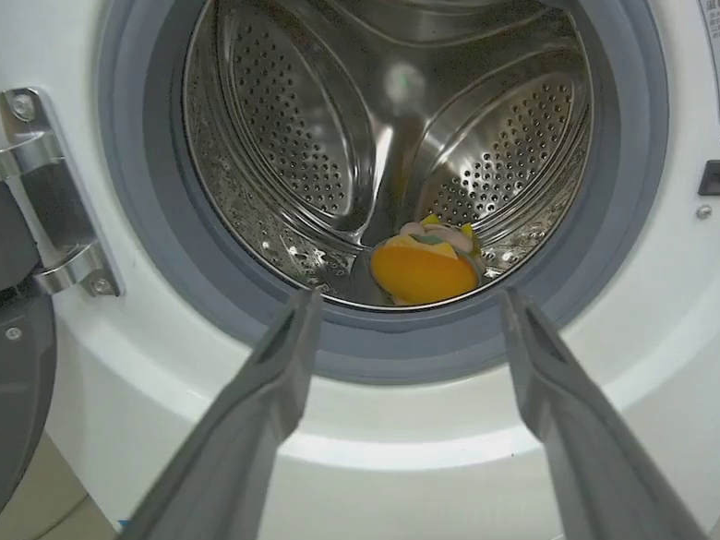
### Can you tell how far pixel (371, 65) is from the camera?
56 centimeters

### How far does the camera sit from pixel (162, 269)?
33 centimeters

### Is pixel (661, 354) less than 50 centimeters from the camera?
Yes

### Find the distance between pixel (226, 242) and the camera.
40 centimeters

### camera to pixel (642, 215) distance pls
26 centimeters

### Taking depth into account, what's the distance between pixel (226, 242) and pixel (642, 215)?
32 centimeters

